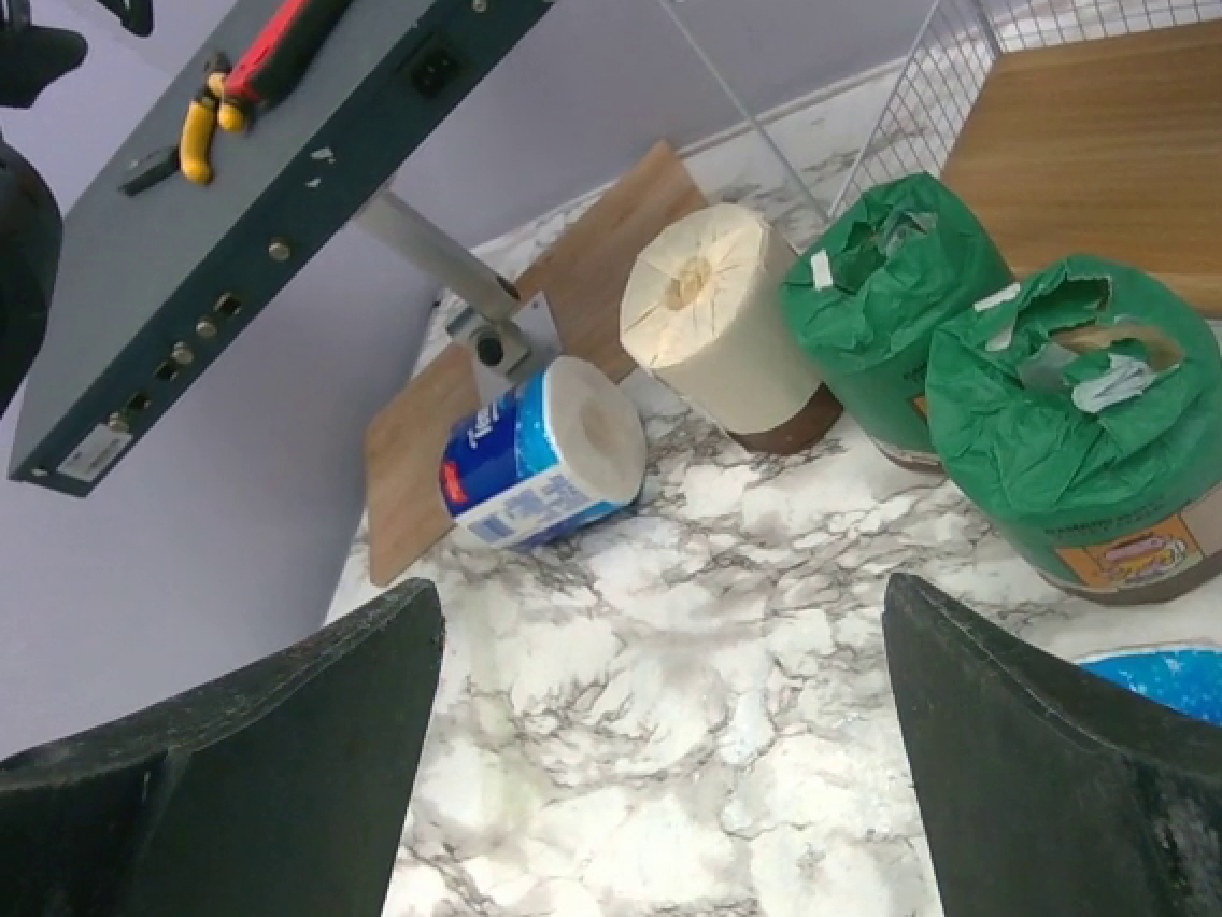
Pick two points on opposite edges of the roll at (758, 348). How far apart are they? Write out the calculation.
True size ~ 16.0 cm
Opposite edges: (652, 242), (833, 423)
Size in pixels = sqrt((833 - 652)**2 + (423 - 242)**2) = 256 px
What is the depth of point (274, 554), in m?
0.835
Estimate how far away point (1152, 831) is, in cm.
6.2
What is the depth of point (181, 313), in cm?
47.2
